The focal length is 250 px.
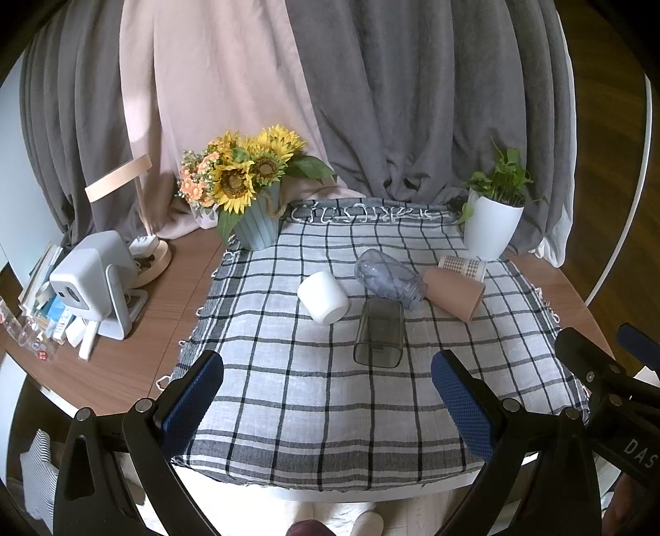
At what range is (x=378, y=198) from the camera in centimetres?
65.8

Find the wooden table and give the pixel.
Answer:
[123,371]

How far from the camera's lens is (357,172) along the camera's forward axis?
659 mm

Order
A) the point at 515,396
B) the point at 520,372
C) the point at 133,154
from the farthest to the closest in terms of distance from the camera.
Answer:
the point at 133,154 > the point at 520,372 > the point at 515,396

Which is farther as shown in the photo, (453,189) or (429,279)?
(453,189)

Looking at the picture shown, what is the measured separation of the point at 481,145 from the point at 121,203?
1128mm

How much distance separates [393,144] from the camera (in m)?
0.543

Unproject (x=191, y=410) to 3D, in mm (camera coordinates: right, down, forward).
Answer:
(-49, 47, 73)

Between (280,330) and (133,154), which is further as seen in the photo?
(133,154)

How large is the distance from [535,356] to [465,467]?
243 millimetres

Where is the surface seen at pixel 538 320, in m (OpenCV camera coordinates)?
(0.428, 0.082, 0.376)

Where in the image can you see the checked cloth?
(330, 412)

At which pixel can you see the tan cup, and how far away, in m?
[454, 294], 0.382 m

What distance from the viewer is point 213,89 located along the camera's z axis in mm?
422

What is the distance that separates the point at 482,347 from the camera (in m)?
0.354

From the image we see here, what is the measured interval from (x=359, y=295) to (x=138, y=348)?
44.5 cm

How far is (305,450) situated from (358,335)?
195 mm

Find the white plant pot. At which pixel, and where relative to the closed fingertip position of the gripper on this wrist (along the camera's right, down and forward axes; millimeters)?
(493, 227), offset (366, -150, 333)

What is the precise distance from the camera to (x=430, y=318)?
0.412 metres

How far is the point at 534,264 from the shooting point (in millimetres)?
517

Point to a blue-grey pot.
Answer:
(255, 225)

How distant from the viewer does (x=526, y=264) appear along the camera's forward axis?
51.9cm
